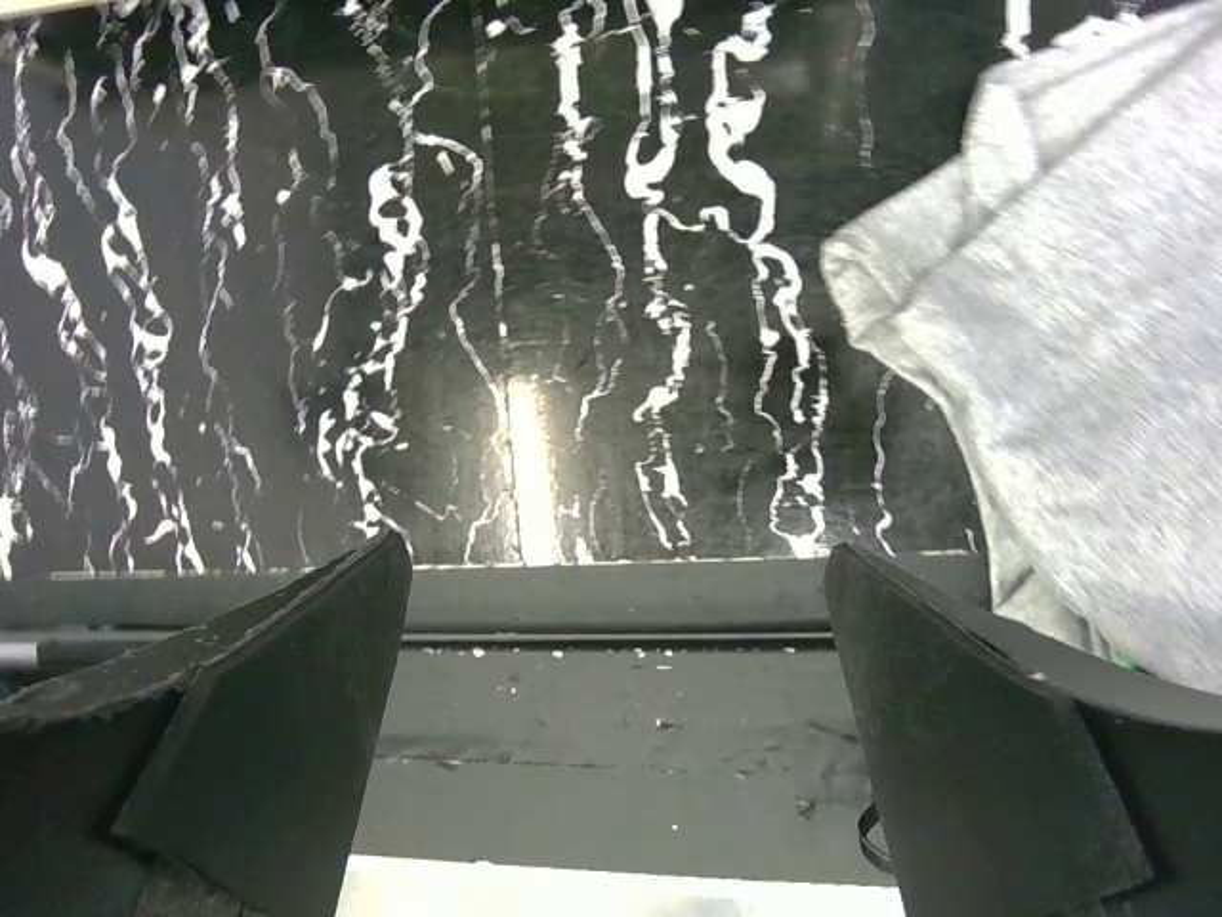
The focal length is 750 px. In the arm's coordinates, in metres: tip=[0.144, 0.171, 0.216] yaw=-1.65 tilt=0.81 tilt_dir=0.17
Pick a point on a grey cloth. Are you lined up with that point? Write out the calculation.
Grey cloth: at (1037, 281)
Where the gripper would land if lowered straight down: (728, 466)
Error right in the picture ≈ 0.123 m
Error up in the picture ≈ 0.076 m
Picture right, in the arm's axes = (cos(yaw), sin(yaw)) = (cos(-1.65), sin(-1.65)) = (-0.079, -0.997)
Picture up, in the arm's axes = (-sin(yaw), cos(yaw)) = (0.997, -0.079)
Move = error right × picture right + error up × picture up = 0.123 × (-0.079, -0.997) + 0.076 × (0.997, -0.079) = (0.066, -0.129) m
Target = tip + move = (0.144, 0.171) + (0.066, -0.129) = (0.210, 0.042) m
Length of the move = √(0.066² + (-0.129)²) = 0.145 m
Lined up (within 0.02 m)? 0.145 ≥ 0.02, so no
